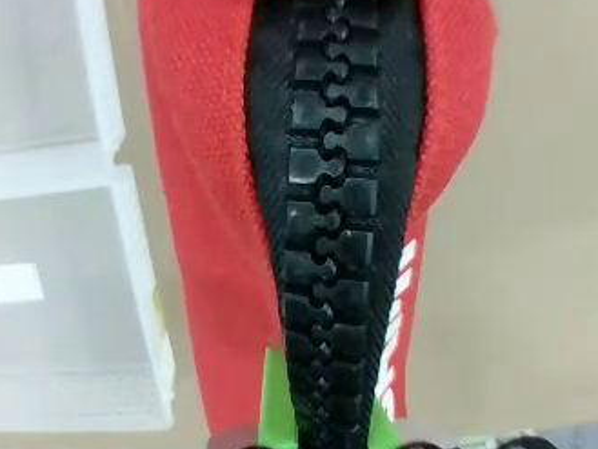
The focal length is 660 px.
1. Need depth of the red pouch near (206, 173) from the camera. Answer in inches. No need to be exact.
4 in
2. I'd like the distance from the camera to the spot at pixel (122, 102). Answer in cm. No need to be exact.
49 cm
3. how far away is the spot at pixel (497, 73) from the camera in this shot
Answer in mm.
476 mm
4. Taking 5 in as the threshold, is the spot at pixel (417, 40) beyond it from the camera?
nope
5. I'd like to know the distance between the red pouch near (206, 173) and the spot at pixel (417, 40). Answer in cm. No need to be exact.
4 cm
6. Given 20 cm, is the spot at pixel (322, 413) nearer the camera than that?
yep
